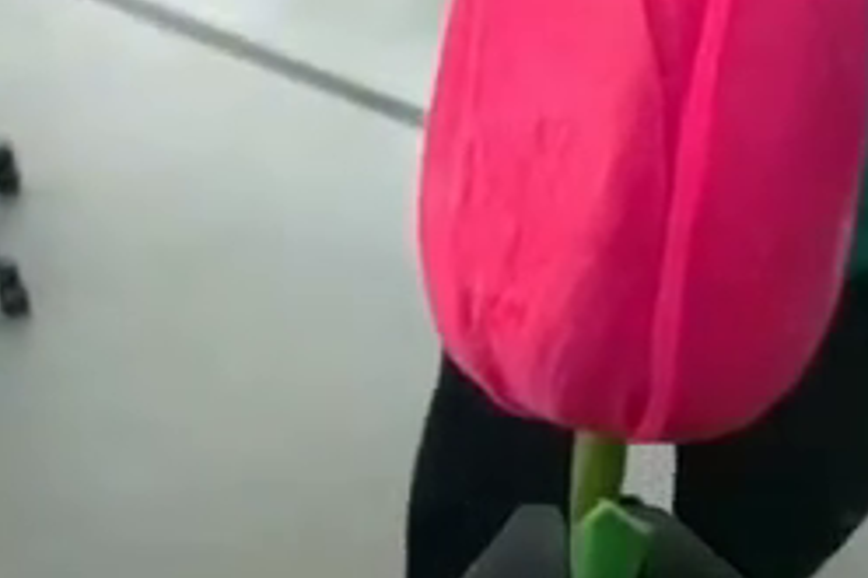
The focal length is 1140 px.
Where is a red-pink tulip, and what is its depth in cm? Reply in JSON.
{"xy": [649, 124], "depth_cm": 7.9}
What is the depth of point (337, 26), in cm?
299.6
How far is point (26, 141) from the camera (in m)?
2.450
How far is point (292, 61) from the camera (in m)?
2.820
